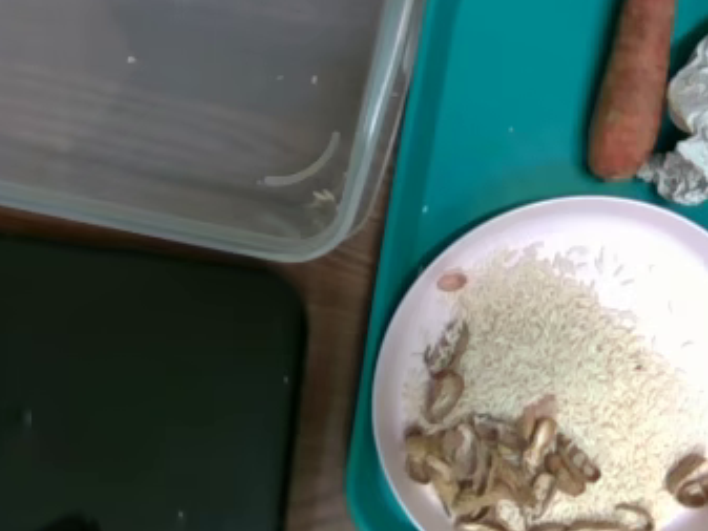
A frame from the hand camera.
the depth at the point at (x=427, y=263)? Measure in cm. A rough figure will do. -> 31 cm.
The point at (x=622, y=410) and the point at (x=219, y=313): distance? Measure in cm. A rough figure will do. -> 19 cm.
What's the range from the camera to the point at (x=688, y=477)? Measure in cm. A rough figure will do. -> 30 cm.
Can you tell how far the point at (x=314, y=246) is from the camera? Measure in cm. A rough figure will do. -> 22 cm.
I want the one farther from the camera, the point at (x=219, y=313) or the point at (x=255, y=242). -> The point at (x=219, y=313).
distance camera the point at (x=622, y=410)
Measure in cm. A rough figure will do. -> 30 cm.
